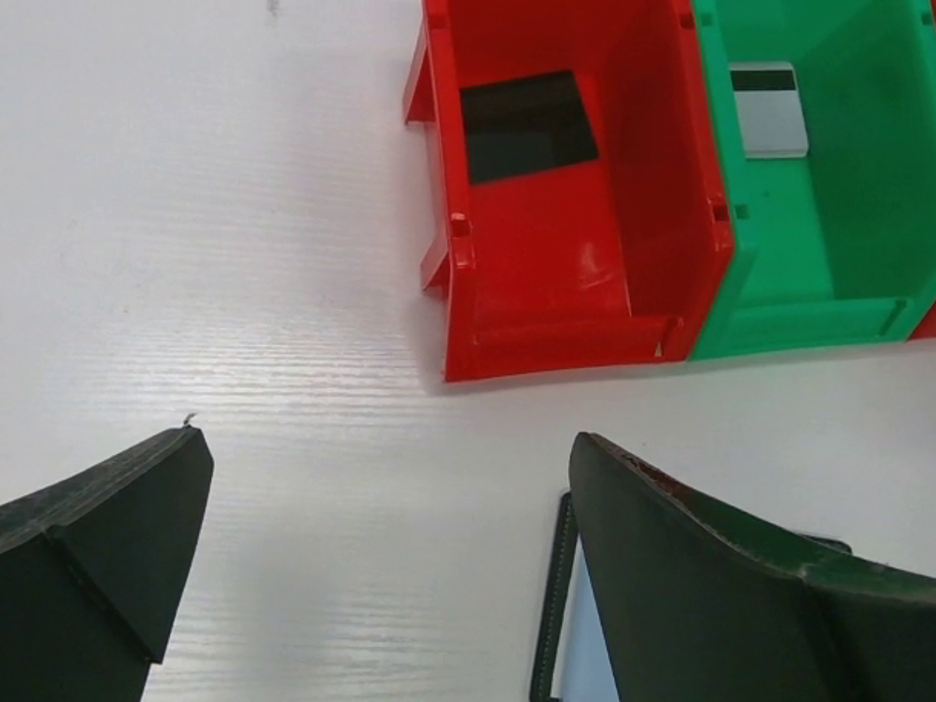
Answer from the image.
- required lateral move for the red bin near (581, 250): right
- gripper advance to level with the red bin near (581, 250): 18.6 centimeters
